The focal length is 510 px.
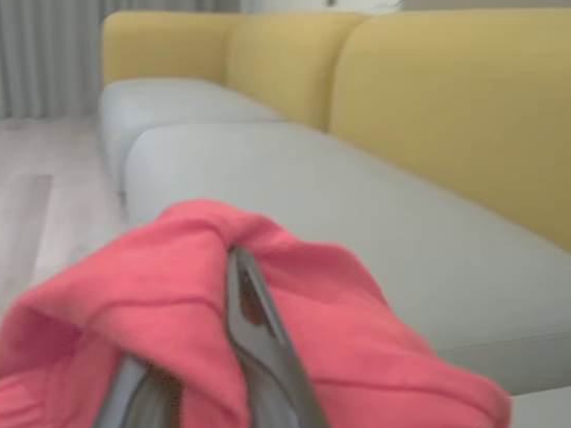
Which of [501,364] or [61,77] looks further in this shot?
[61,77]

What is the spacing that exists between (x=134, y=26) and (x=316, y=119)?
1.339 meters

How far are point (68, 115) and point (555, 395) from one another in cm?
338.4

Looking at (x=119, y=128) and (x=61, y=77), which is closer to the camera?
(x=119, y=128)

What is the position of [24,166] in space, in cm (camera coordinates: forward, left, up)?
(213.8, 116.1, 21.6)

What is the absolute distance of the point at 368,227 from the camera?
76.1 centimetres

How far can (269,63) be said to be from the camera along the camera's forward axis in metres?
2.033

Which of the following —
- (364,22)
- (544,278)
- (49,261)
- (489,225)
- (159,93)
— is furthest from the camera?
(159,93)

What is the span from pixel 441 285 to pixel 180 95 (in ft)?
4.877

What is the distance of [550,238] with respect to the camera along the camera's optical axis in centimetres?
87.0

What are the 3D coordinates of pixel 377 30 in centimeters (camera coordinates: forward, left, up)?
(141.0, -23.9, 48.6)

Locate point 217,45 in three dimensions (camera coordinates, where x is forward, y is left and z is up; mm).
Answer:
(2612, 351, 867)

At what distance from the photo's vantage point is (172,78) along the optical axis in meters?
2.351

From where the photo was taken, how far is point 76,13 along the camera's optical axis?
3107mm

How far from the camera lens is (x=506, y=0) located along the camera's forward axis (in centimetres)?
135.1

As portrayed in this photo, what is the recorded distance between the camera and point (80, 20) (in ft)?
10.277

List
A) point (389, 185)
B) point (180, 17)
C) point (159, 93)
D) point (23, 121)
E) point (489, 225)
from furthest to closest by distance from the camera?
point (23, 121), point (180, 17), point (159, 93), point (389, 185), point (489, 225)

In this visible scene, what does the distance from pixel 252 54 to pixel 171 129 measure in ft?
3.275

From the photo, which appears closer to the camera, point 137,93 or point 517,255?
point 517,255

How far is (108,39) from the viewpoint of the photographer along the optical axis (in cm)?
247.9

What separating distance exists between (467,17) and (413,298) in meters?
0.788

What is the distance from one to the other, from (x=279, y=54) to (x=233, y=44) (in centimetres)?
68.1

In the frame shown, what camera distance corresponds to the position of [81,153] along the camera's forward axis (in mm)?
2372
